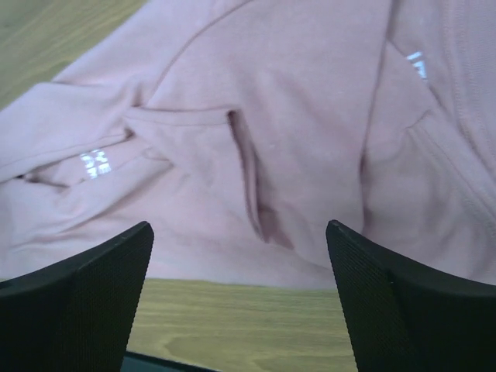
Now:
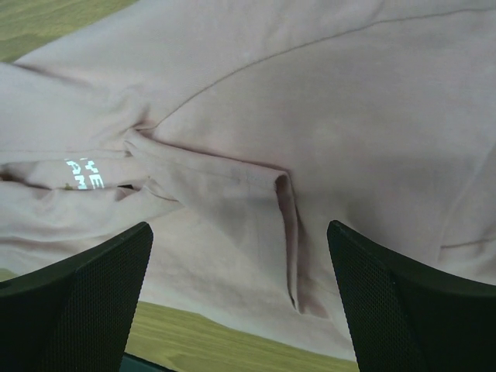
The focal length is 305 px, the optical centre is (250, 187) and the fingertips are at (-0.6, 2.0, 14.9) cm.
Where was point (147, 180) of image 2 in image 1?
[142, 150]
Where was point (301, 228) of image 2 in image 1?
[257, 158]
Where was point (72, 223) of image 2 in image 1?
[84, 209]
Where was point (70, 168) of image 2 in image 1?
[85, 163]
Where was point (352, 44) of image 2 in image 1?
[269, 3]
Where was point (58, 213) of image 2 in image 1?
[73, 202]
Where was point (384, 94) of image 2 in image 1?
[298, 35]
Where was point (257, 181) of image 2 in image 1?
[215, 120]
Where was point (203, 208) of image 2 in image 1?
[180, 156]
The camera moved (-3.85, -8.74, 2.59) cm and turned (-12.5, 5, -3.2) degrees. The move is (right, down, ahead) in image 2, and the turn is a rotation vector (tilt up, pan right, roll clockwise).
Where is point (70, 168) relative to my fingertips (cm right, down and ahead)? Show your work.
Same point in image 1: (85, 163)
Lens distortion: small
With the camera's turn undone = (85, 163) rotated by (12.5, -5, 3.2) degrees = (43, 79)
Parallax in y = 79 − 168 = -89 px
Pixels from centre = 79 − 187 = -108 px
Depth = (focal length × move down − pixels from centre × move ahead) ÷ parallax = (305 × (-8.74) − (-108) × 2.59) ÷ (-89) = (-2665.7 − (-279.72)) ÷ (-89) = -2385.98 ÷ (-89) = 26.8 cm
Right of the camera = (x − centre x) × depth ÷ focal length = (70 − 250) × 26.8 ÷ 305 = -15.8 cm
Down from the camera = (y − centre y) × depth ÷ focal length = (168 − 187) × 26.8 ÷ 305 = -1.7 cm
Offset = (right, down, depth) − fingertips = (-15.8, -1.7, 26.8) − (-0.6, 2.0, 14.9) = (-15.2, -3.7, 11.9) cm
If I closed now, would that point be between the fingertips? no
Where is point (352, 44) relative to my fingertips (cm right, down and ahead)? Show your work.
Same point in image 1: (269, 3)
Lens distortion: small
With the camera's turn undone = (269, 3) rotated by (12.5, -5, 3.2) degrees = (257, -102)
Parallax in y = -102 − 44 = -146 px
Pixels from centre = -102 − 187 = -289 px
Depth = (focal length × move down − pixels from centre × move ahead) ÷ parallax = (305 × (-8.74) − (-289) × 2.59) ÷ (-146) = (-2665.7 − (-748.51)) ÷ (-146) = -1917.19 ÷ (-146) = 13.1 cm
Right of the camera = (x − centre x) × depth ÷ focal length = (352 − 250) × 13.1 ÷ 305 = 4.4 cm
Down from the camera = (y − centre y) × depth ÷ focal length = (44 − 187) × 13.1 ÷ 305 = -6.1 cm
Offset = (right, down, depth) − fingertips = (4.4, -6.1, 13.1) − (-0.6, 2.0, 14.9) = (5.0, -8.1, -1.8) cm
If I closed now, would that point be between the fingertips? no
